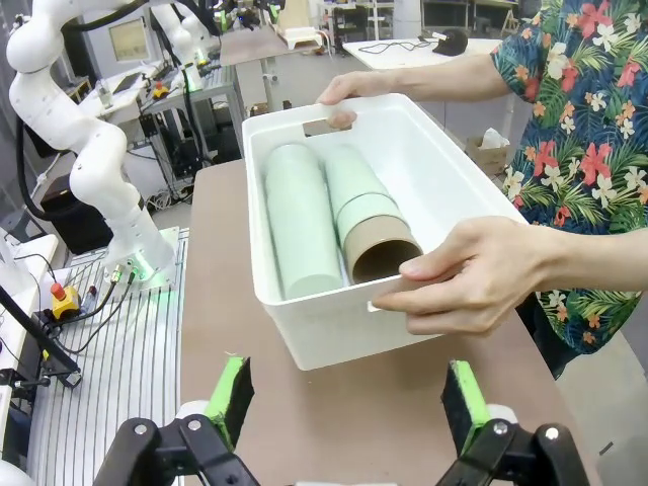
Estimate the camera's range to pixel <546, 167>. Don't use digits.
twenty-one inches
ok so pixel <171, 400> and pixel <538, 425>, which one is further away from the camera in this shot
pixel <171, 400>
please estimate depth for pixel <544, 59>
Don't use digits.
nineteen inches
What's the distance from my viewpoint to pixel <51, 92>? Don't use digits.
twenty-two inches
